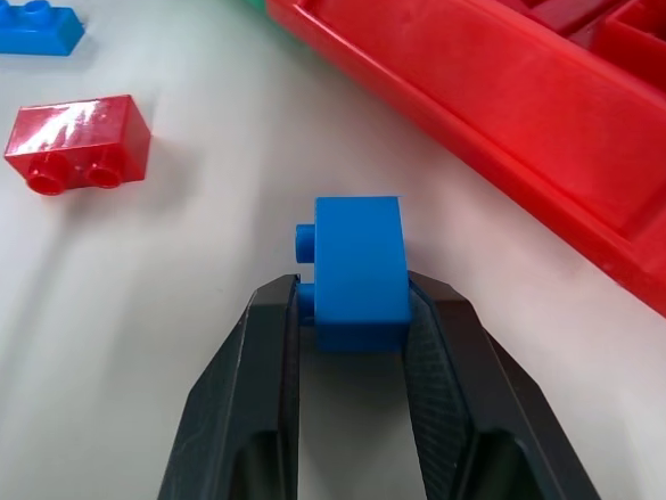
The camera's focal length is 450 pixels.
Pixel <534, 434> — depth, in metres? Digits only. 0.058
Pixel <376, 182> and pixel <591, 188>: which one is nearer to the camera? pixel <591, 188>
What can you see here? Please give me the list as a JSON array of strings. ["blue toy bricks", "red toy brick", "large red plastic object", "black gripper fingers", "pale surface"]
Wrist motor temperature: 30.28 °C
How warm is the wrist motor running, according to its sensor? The wrist motor temperature reads 30.28 °C.
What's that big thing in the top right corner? A large red plastic object, perhaps a tray or bin
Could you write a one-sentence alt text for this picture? Toy building bricks and a large red plastic object on a pale surface, seen from above a dark two-fingered gripper.
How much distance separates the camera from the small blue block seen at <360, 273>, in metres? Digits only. 0.086
